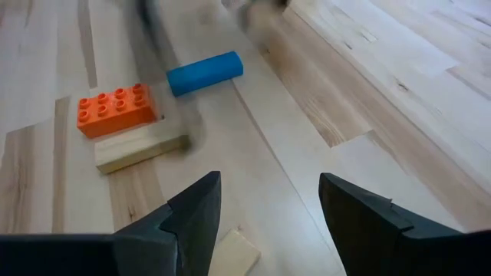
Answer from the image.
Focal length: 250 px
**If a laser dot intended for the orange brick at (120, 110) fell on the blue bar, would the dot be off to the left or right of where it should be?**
Right

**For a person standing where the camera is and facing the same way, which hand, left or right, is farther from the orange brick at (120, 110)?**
Right

